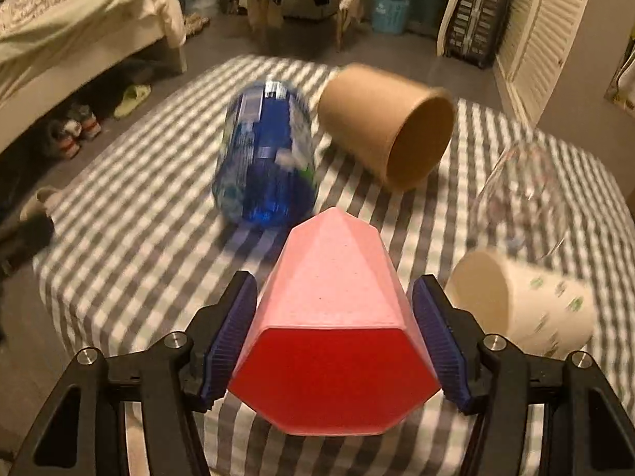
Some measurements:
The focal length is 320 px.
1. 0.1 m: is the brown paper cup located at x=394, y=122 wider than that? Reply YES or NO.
NO
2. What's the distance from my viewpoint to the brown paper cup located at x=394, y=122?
20.7 cm
